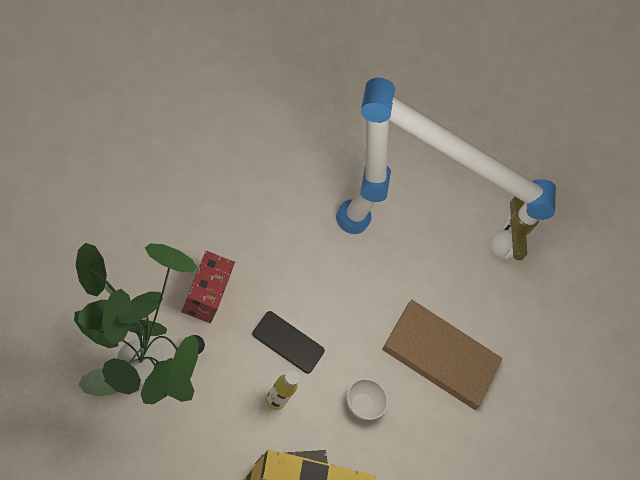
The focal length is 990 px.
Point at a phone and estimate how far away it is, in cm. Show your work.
Position in the image: (288, 342)
Edges: (260, 322), (317, 362)
Span in pixels = √((317 - 260)² + (362 - 322)²) = 70 px
True span ≈ 15.3 cm
Depth = focal length · true span / span in pixels = 990 · 15.3 / 70 = 216.4 cm
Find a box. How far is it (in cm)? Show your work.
Position in the image: (208, 287)
Edges: (196, 317), (220, 256)
Span in pixels = √((220 - 196)² + (317 - 256)²) = 66 px
True span ≈ 13.9 cm
Depth = focal length · true span / span in pixels = 990 · 13.9 / 66 = 208.5 cm
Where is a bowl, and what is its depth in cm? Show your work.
Position in the image: (367, 399)
Edges: (347, 399), (387, 399)
Span in pixels = 387 - 347 = 40 px
True span ≈ 8.7 cm
Depth = focal length · true span / span in pixels = 990 · 8.7 / 40 = 215.3 cm
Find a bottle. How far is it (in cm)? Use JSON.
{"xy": [282, 390], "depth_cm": 199.9}
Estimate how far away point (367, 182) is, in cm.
219.1
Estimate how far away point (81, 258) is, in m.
1.78
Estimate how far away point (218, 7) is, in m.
2.57
